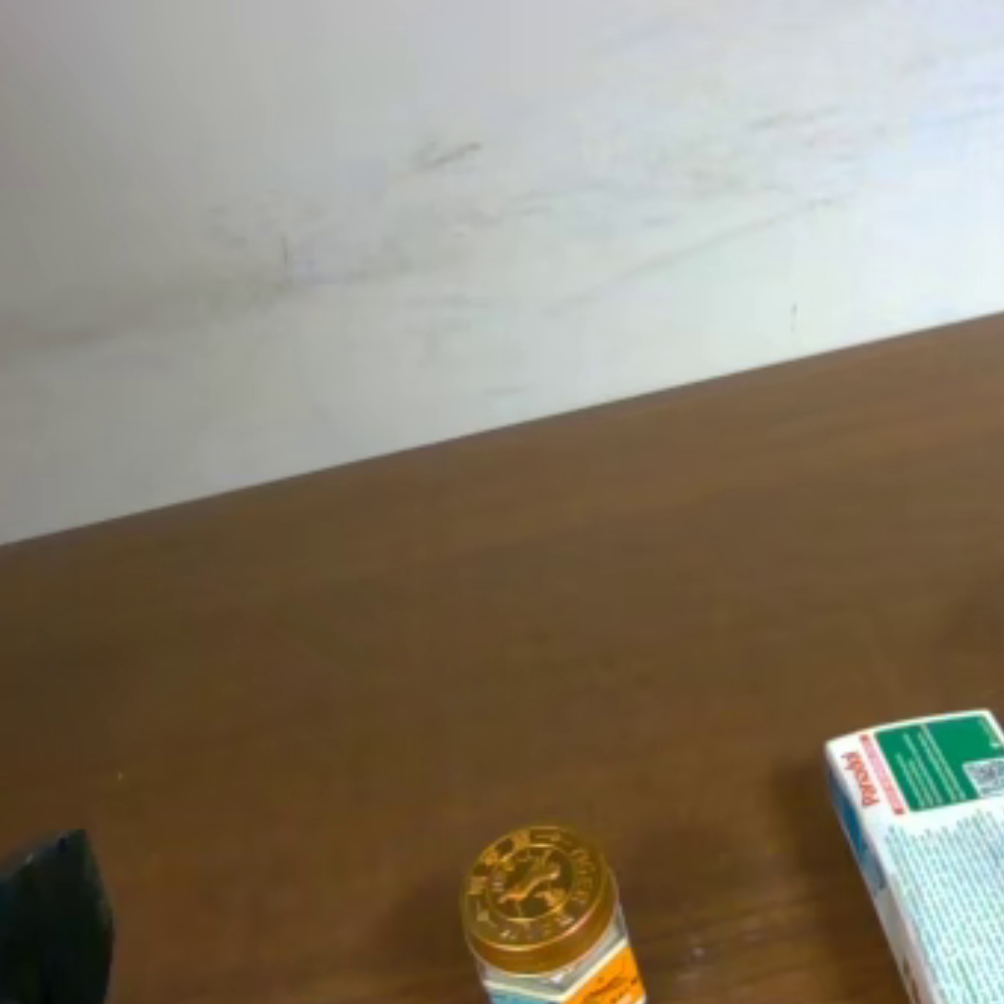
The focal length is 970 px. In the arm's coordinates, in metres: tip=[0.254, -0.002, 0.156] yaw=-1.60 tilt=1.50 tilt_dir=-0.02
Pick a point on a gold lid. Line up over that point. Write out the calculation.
Gold lid: at (540, 887)
Where the gripper would land: below the image
Error right in the image: about -0.035 m
Error up in the image: about 0.099 m
Image right, in the arm's axes = (cos(yaw), sin(yaw)) = (cos(-1.60), sin(-1.60)) = (-0.029, -1.000)
Image up, in the arm's axes = (-sin(yaw), cos(yaw)) = (1.000, -0.029)
Move = error right * image right + error up * image up = -0.035 * (-0.029, -1.000) + 0.099 * (1.000, -0.029) = (0.100, 0.032) m
Target = tip + move = (0.254, -0.002) + (0.100, 0.032) = (0.354, 0.030) m
Distance to move = sqrt(0.100^2 + 0.032^2) = 0.105 m
Lined up already (within 0.02 m)? 0.105 >= 0.02, so no
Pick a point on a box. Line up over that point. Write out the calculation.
Box: at (943, 812)
Where the gripper would land: below the image
Error right in the image: about 0.072 m
Error up in the image: about 0.123 m
Image right, in the arm's axes = (cos(yaw), sin(yaw)) = (cos(-1.60), sin(-1.60)) = (-0.029, -1.000)
Image up, in the arm's axes = (-sin(yaw), cos(yaw)) = (1.000, -0.029)
Move = error right * image right + error up * image up = 0.072 * (-0.029, -1.000) + 0.123 * (1.000, -0.029) = (0.121, -0.076) m
Target = tip + move = (0.254, -0.002) + (0.121, -0.076) = (0.375, -0.078) m
Distance to move = sqrt(0.121^2 + (-0.076)^2) = 0.143 m
Lined up already (within 0.02 m)? 0.143 >= 0.02, so no
